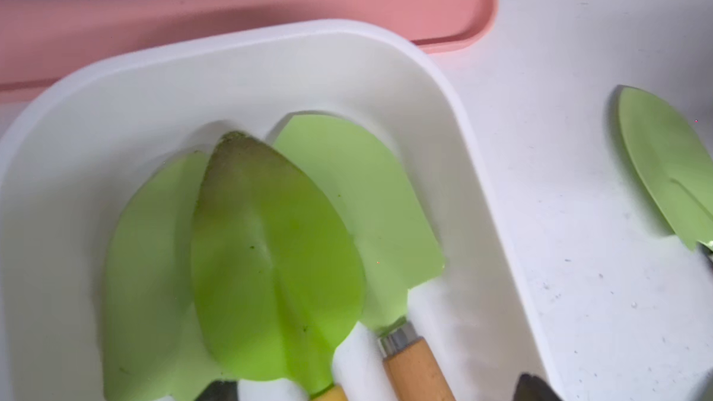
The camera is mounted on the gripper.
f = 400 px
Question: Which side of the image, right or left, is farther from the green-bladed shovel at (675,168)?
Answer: Left.

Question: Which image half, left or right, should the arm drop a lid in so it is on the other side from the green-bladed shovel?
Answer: Left.

